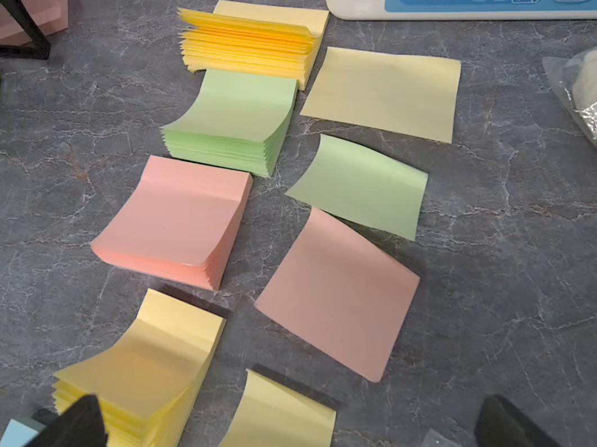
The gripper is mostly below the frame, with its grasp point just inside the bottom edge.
How far forward of the tool tip is the green page at x=367, y=188, along the tool axis?
A. 7.6 cm
B. 5.2 cm
C. 11.1 cm
D. 16.1 cm
D
aligned with the pink page at x=337, y=294 within 3 cm?
A. Yes
B. No
B
The green page at x=367, y=188 on the left side of the tool?
A. Yes
B. No
B
How far ahead, along the approach direction, is the pink page at x=337, y=294 from the gripper fingers?
A. 5.6 cm
B. 11.2 cm
C. 22.3 cm
B
